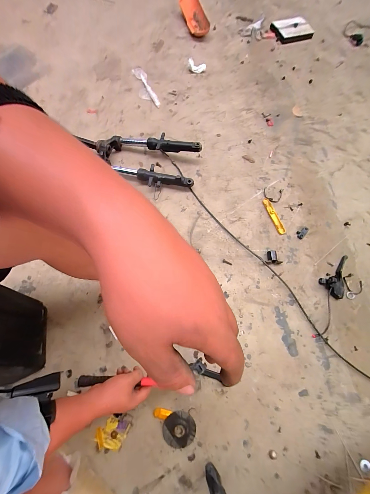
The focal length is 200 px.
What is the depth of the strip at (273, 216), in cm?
76.2
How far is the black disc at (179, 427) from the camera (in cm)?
55.4
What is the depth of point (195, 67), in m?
0.980
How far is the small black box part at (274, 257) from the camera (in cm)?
70.1
